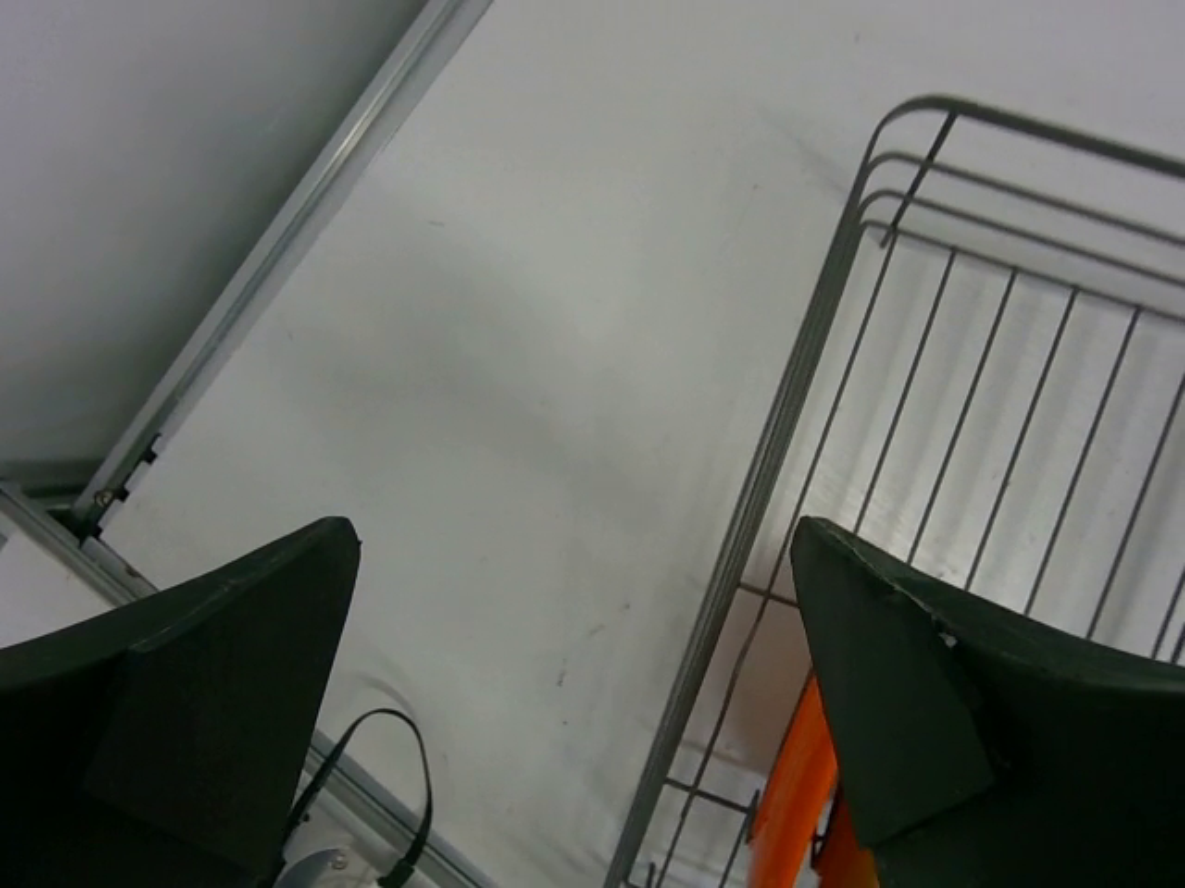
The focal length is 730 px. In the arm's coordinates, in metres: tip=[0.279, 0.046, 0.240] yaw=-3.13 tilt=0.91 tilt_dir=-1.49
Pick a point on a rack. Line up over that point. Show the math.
Rack: pixel (976, 402)
Where the gripper would land: (628, 491)
Offset right in the image ≈ 0.180 m
Offset up in the image ≈ 0.046 m
Image right, in the arm's axes = (cos(yaw), sin(yaw)) = (cos(-3.13), sin(-3.13)) = (-1.000, -0.012)
Image up, in the arm's axes = (-sin(yaw), cos(yaw)) = (0.012, -1.000)
Move = offset right · image right + offset up · image up = 0.180 · (-1.000, -0.012) + 0.046 · (0.012, -1.000) = (-0.179, -0.048) m
Target = tip + move = (0.279, 0.046) + (-0.179, -0.048) = (0.100, -0.002) m
Distance to move = √((-0.179)² + (-0.048)²) = 0.185 m
Lined up to begin with (within 0.02 m)? 0.185 ≥ 0.02, so no
